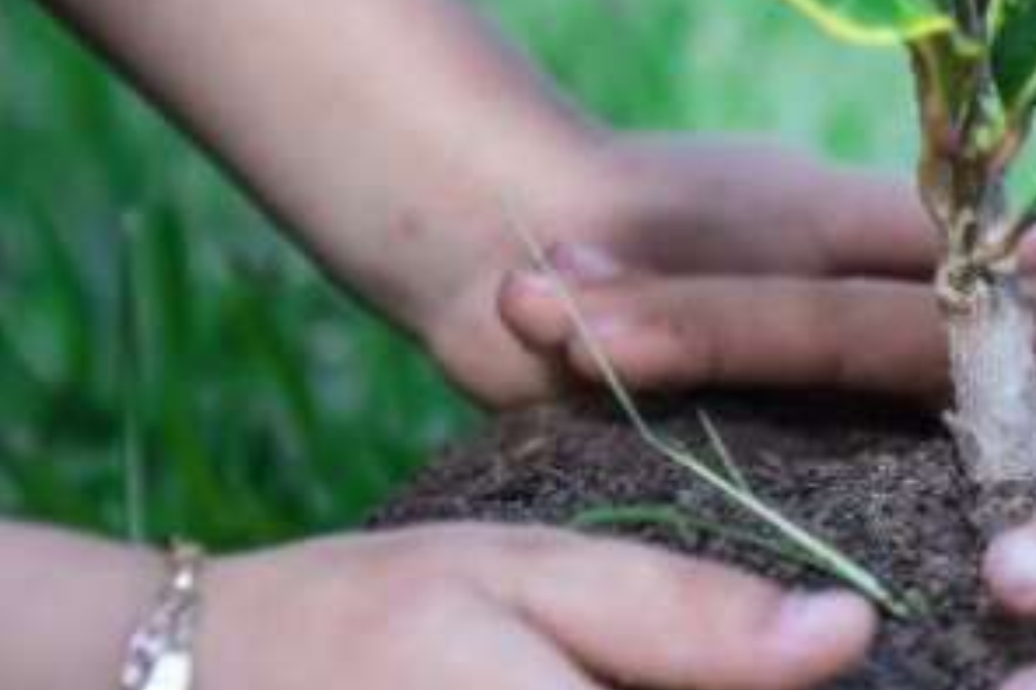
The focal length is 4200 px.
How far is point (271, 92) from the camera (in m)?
0.71
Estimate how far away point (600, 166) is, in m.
0.69
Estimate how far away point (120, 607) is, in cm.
52.1
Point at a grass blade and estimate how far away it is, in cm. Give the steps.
Location: (705, 467)
Endpoints: (509, 225), (904, 618)
Size in the image = √((904 − 509)² + (618 − 225)²) = 557 px
True size ≈ 7.4 cm
Depth = focal length × true size ÷ size in the image = 4200 × 7.4 ÷ 557 = 55.8 cm
